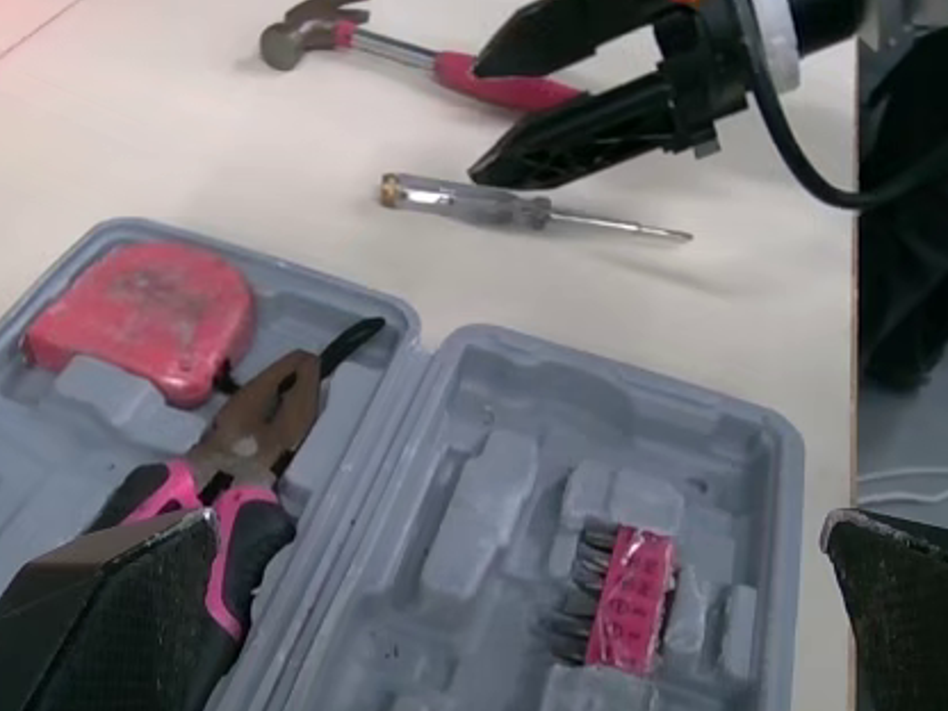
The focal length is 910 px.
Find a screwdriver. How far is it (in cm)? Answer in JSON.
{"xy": [472, 203], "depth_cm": 36.7}
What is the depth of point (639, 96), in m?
0.311
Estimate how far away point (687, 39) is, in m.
0.294
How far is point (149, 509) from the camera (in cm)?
23.0
